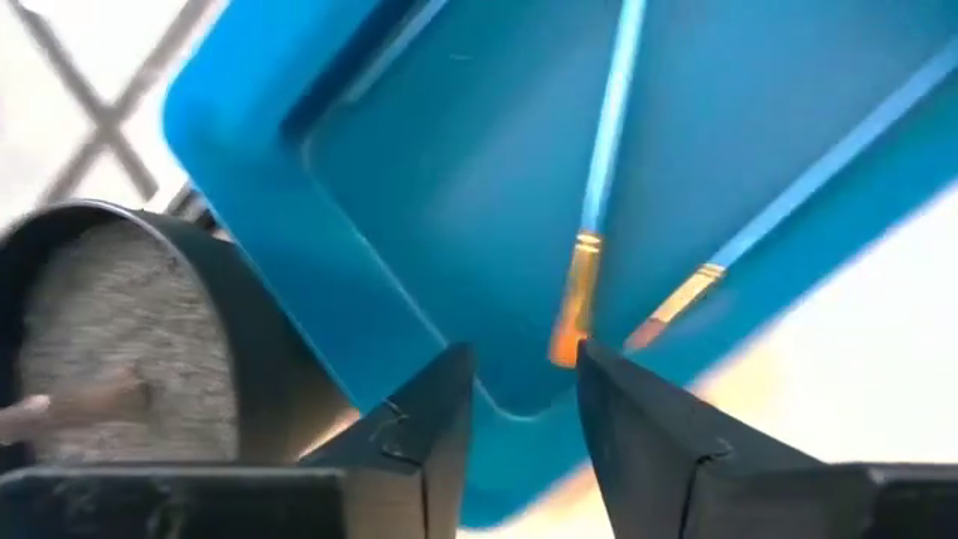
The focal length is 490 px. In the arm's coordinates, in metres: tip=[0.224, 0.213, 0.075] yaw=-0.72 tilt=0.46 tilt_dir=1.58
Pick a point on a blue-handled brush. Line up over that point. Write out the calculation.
Blue-handled brush: pixel (574, 324)
Where the gripper would land: (577, 320)
Error right in the image ~ -0.002 m
Error up in the image ~ -0.001 m
Image right, in the arm's axes = (cos(yaw), sin(yaw)) = (cos(-0.72), sin(-0.72)) = (0.752, -0.659)
Image up, in the arm's axes = (-sin(yaw), cos(yaw)) = (0.659, 0.752)
Move = error right * image right + error up * image up = -0.002 * (0.752, -0.659) + (-0.001) * (0.659, 0.752) = (-0.002, 0.001) m
Goal = tip + move = (0.224, 0.213) + (-0.002, 0.001) = (0.222, 0.214) m
Distance to move = sqrt((-0.002)**2 + 0.001**2) = 0.002 m
Lined up already (within 0.02 m)? 0.002 < 0.02, so yes
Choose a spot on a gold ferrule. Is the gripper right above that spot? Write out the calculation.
Gold ferrule: pixel (710, 271)
Where the gripper would land: (577, 320)
Error right in the image ~ 0.048 m
Error up in the image ~ 0.018 m
Image right, in the arm's axes = (cos(yaw), sin(yaw)) = (cos(-0.72), sin(-0.72)) = (0.752, -0.659)
Image up, in the arm's axes = (-sin(yaw), cos(yaw)) = (0.659, 0.752)
Move = error right * image right + error up * image up = 0.048 * (0.752, -0.659) + 0.018 * (0.659, 0.752) = (0.048, -0.018) m
Goal = tip + move = (0.224, 0.213) + (0.048, -0.018) = (0.272, 0.195) m
Distance to move = sqrt(0.048**2 + (-0.018)**2) = 0.051 m
Lined up (within 0.02 m)? 0.051 >= 0.02, so no
